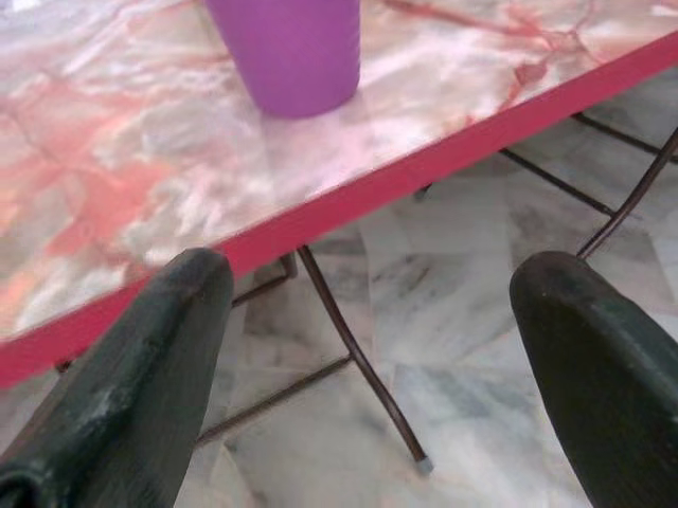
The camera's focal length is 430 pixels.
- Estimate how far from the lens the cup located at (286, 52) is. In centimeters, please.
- ~17.7 centimeters.
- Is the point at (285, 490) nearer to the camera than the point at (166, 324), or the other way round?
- The point at (166, 324).
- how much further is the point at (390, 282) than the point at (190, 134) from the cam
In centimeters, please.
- ~84.1 centimeters.
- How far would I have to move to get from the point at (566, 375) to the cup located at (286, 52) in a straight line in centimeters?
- ~15.9 centimeters.
